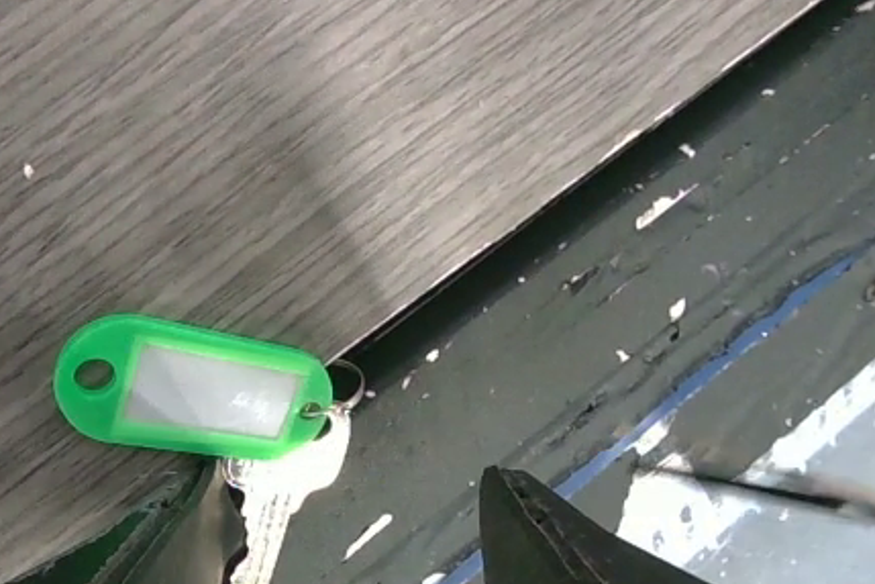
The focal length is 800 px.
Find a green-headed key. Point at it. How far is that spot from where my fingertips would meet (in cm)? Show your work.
Where the fingertips would meet: pixel (352, 488), depth ~ 14.9 cm
Green-headed key: pixel (139, 380), depth ~ 12.5 cm
Ahead = object depth - fingertip depth = 12.5 - 14.9 = -2.4 cm
Right of the fingertips ~ -3.3 cm
Down from the fingertips ~ -2.0 cm
Total distance = sqrt(ahead**2 + right**2 + down**2) = sqrt((-2.4)**2 + (-3.3)**2 + (-2.0)**2) = 4.5 cm
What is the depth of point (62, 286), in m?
0.118
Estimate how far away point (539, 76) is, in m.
0.140
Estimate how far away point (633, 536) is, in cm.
21.9
